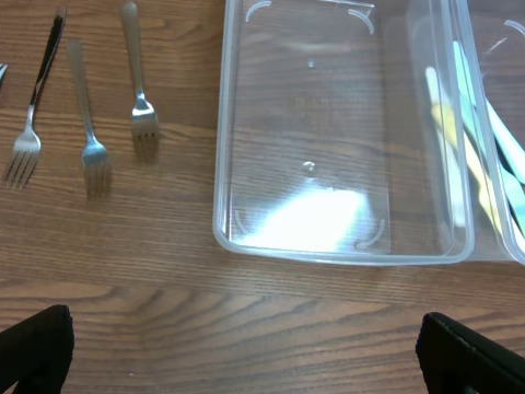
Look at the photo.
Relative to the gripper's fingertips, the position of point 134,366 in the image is lower.
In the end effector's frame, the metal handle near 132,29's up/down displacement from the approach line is 0.068 metres up.
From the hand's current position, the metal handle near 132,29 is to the left.
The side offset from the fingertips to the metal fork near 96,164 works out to 0.143 metres to the left.
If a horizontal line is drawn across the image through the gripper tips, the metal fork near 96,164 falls above it.
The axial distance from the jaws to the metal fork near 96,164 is 0.245 metres.
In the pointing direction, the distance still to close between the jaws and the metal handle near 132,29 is 0.347 metres.
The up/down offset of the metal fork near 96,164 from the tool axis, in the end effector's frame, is 0.048 metres down.
